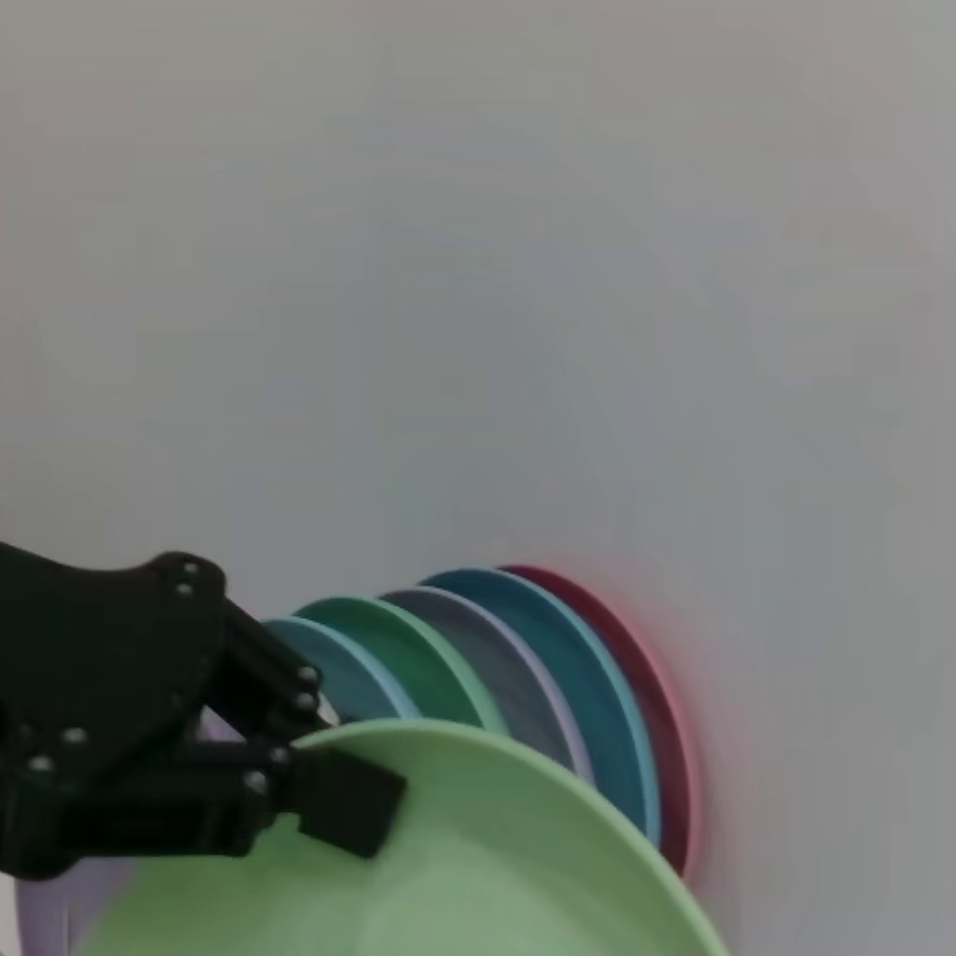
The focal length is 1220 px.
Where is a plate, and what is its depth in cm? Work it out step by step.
Position in the image: (599, 694)
Endpoints: (475, 569), (657, 781)
Apparent size = √((657 − 475)² + (781 − 569)²) = 279 px
Real size ≈ 12.5 cm
Depth = focal length × real size / apparent size = 1220 × 12.5 / 279 = 54.7 cm
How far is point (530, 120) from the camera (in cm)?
57.7
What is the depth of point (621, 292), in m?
0.554
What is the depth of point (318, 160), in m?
0.679
